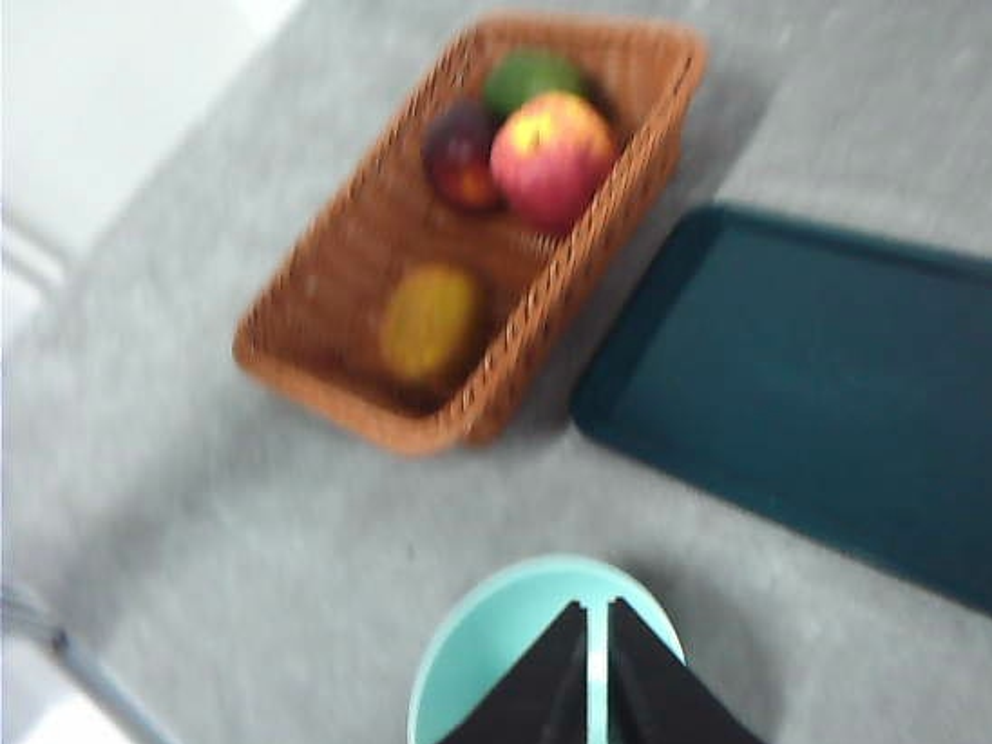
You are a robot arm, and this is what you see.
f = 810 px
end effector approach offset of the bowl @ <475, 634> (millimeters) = 199
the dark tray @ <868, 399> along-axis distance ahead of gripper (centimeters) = 26
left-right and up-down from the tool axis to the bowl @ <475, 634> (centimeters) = left by 5, down by 14
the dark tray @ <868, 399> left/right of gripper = right
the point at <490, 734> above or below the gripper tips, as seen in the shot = below
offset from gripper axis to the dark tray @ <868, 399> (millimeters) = right by 130, down by 54
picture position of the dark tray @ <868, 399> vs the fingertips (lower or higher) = higher
